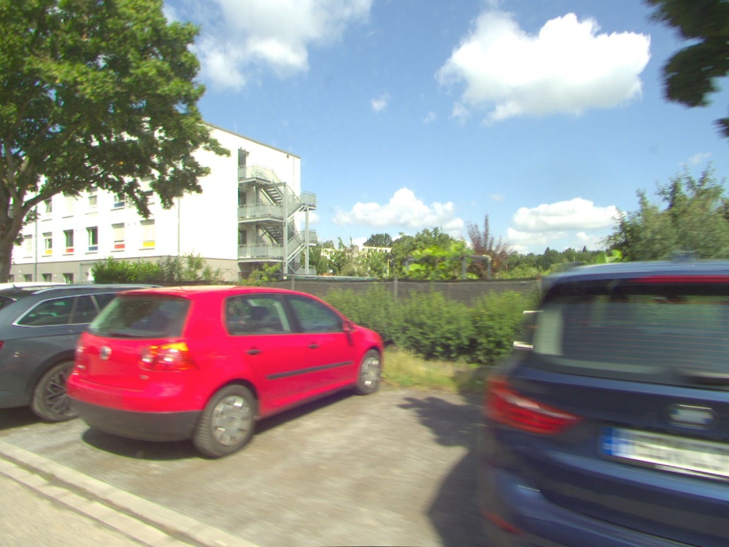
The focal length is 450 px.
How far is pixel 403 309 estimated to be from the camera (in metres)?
9.68

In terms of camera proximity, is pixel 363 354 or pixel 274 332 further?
pixel 363 354

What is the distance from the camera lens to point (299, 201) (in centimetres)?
3418

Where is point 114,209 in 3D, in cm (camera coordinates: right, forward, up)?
(-1756, 3171, 428)

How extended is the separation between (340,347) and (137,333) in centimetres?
229

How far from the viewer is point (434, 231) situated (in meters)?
27.2

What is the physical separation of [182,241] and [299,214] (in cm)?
1205

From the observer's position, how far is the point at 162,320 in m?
4.41

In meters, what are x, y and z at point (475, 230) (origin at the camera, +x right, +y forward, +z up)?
(3.65, 14.68, 1.36)

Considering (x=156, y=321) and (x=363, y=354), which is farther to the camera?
(x=363, y=354)

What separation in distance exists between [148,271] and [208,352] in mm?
17251

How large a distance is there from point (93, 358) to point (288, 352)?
174 centimetres

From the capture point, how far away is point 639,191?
16158mm

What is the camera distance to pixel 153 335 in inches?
149

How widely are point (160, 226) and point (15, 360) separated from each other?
1035 inches

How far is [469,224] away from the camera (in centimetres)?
1476

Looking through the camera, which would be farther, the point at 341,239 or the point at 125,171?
the point at 341,239

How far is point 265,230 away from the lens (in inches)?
1409

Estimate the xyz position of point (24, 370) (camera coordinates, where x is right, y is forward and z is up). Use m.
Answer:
(-3.56, 4.70, -0.97)

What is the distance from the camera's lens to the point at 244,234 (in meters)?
35.3

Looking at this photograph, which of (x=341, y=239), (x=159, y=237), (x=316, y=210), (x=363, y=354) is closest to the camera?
(x=363, y=354)

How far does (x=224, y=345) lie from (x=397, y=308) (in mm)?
6403

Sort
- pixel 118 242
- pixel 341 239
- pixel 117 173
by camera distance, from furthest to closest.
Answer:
pixel 341 239 > pixel 118 242 > pixel 117 173
